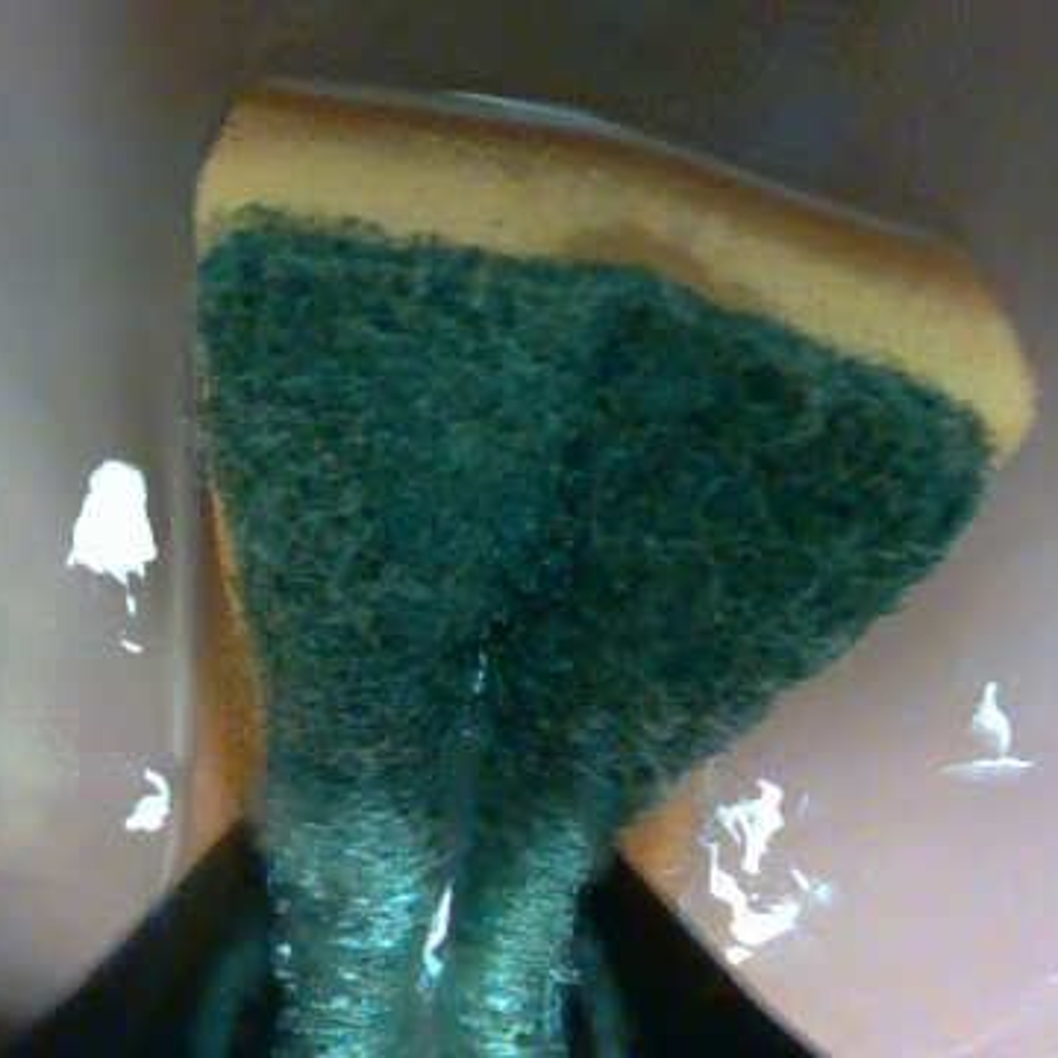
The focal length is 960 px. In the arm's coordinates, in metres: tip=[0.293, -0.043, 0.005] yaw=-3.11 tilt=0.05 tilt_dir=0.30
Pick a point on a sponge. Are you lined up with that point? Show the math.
Sponge: at (589, 498)
Going straight down, the gripper lands at: (406, 867)
Gap right in the picture ≈ 0.012 m
Gap up in the picture ≈ 0.045 m
Picture right, in the arm's axes = (cos(yaw), sin(yaw)) = (cos(-3.11), sin(-3.11)) = (-1.000, -0.032)
Picture up, in the arm's axes = (-sin(yaw), cos(yaw)) = (0.032, -1.000)
Move = gap right * picture right + gap up * picture up = 0.012 * (-1.000, -0.032) + 0.045 * (0.032, -1.000) = (-0.011, -0.045) m
Target = tip + move = (0.293, -0.043) + (-0.011, -0.045) = (0.282, -0.088) m
Length of the move = sqrt((-0.011)^2 + (-0.045)^2) = 0.046 m
Lined up (within 0.02 m)? 0.046 >= 0.02, so no
